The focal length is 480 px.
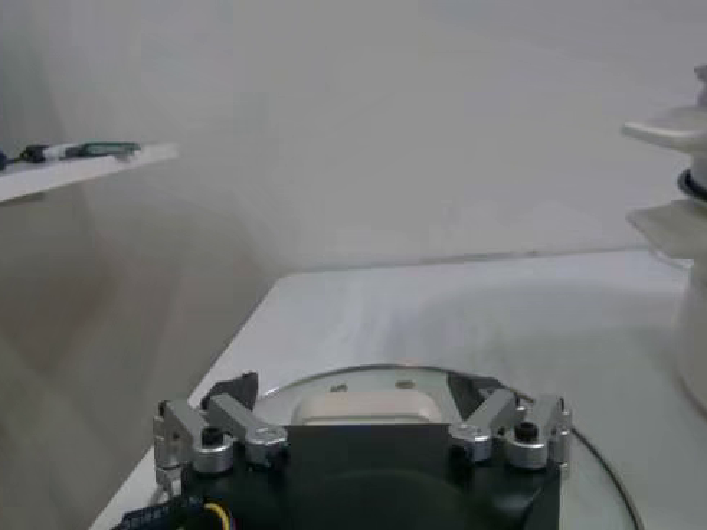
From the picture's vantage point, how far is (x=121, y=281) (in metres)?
0.77

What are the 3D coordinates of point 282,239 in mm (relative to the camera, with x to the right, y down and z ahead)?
(-107, -38, 711)

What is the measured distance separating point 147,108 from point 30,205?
0.900 ft

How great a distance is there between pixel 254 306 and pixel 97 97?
39.0cm

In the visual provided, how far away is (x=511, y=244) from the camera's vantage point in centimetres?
66.4

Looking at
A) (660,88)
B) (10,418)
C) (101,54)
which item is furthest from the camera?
(10,418)

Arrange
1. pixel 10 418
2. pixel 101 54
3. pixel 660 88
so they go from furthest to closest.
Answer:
pixel 10 418
pixel 101 54
pixel 660 88

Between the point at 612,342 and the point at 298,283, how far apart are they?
391 millimetres

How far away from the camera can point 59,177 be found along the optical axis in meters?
0.38

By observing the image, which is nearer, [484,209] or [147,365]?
[484,209]

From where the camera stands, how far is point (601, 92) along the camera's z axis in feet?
1.93

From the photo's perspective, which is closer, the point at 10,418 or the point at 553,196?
the point at 553,196

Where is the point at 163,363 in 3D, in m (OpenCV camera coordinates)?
(-0.334, 0.173, 0.812)

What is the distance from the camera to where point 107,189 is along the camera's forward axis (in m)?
0.72

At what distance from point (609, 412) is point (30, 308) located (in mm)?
896

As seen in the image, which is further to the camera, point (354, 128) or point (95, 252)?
point (95, 252)

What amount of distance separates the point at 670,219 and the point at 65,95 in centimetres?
77.1

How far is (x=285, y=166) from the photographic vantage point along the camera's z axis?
0.68 metres

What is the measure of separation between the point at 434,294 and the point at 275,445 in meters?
0.44

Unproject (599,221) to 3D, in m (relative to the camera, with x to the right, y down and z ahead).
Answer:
(0.320, -0.057, 0.638)

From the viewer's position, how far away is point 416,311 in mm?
536

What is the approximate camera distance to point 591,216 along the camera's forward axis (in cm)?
63.8

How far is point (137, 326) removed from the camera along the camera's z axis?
0.80 metres
